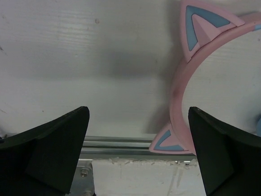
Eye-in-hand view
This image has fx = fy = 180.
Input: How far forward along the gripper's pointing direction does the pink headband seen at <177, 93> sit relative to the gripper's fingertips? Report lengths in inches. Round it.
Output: 1 inch or so.
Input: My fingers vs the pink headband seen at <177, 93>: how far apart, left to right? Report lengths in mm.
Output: About 38 millimeters to the right.
